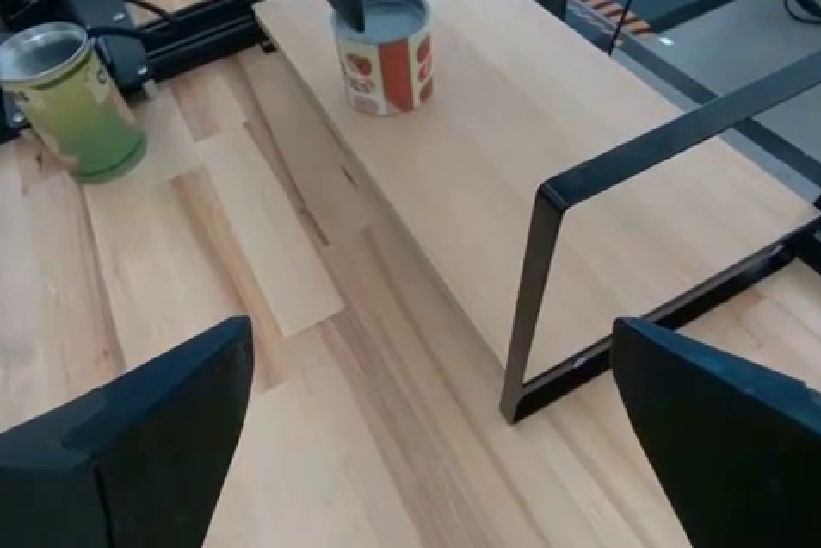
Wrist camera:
> Where is the green-labelled can at (69, 97) left-right relative to the gripper fingers, and how far, in cm? Reply in plain English.
It's 22.9 cm left.
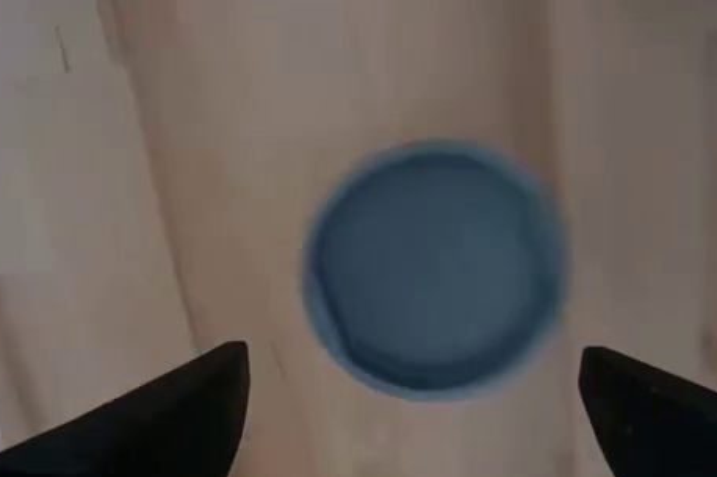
> Where is the blue-grey lid at (435, 268) left-right relative to the gripper fingers, and how far, in cm? Reply in plain English.
It's 0.9 cm right.
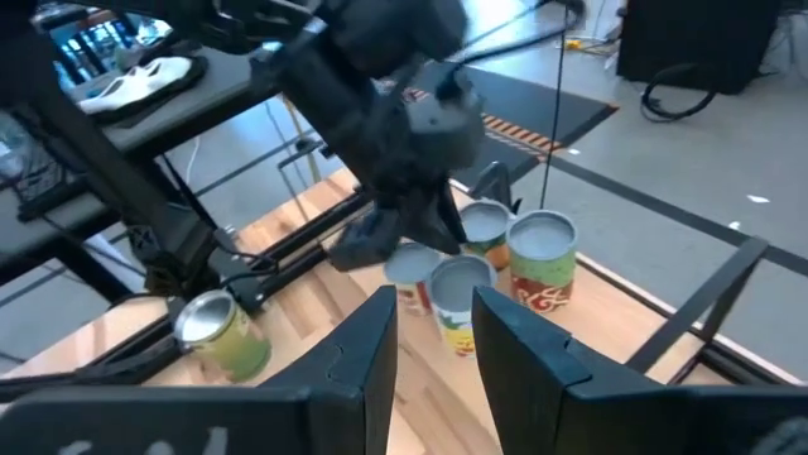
> Where is the yellow label at (457, 303) left-right relative to the gripper fingers, and how far, in cm? Reply in plain English.
It's 3.9 cm right.
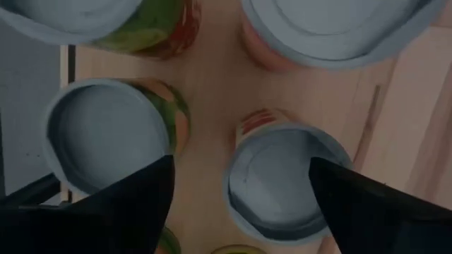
> Where is the silvery-lidded tin can at (283, 179) left-right relative to the gripper fingers, and how far, in cm? Reply in plain English.
It's 1.9 cm right.
